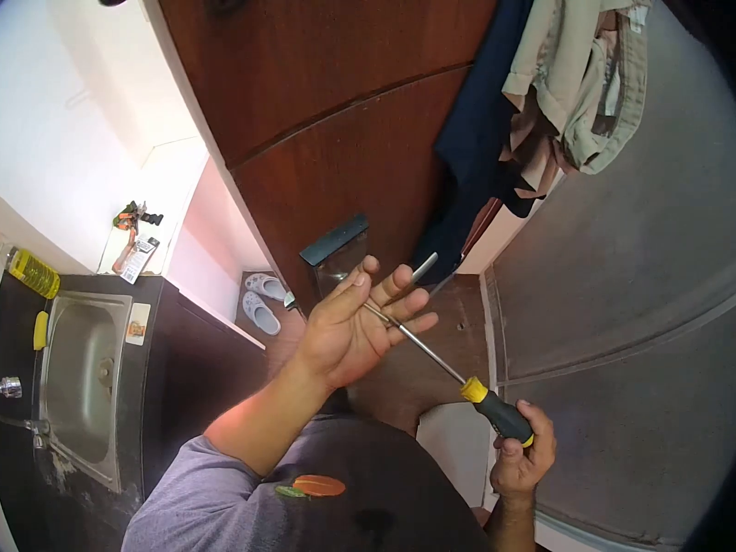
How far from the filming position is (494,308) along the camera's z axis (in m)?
1.248

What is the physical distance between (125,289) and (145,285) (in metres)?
0.066

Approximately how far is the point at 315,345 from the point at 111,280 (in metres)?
0.564

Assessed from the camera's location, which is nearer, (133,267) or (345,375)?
(345,375)

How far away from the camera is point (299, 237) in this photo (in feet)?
0.797

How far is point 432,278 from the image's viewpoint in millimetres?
617

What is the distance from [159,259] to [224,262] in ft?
2.477

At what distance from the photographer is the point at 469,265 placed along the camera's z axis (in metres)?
1.470

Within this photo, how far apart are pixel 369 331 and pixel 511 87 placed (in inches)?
11.51

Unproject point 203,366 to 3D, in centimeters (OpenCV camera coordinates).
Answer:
(-42.6, 23.8, 62.4)

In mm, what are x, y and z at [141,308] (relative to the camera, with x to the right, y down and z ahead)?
(-443, 64, 425)

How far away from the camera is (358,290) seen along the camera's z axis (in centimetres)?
26.5

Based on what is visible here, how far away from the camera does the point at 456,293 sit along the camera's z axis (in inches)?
55.54

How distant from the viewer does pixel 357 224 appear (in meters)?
0.274

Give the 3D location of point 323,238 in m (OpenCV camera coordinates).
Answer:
(-0.041, -0.035, 0.261)

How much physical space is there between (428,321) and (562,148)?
285mm

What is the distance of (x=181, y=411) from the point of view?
0.510m

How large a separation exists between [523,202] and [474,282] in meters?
0.889

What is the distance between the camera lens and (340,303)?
0.251 meters
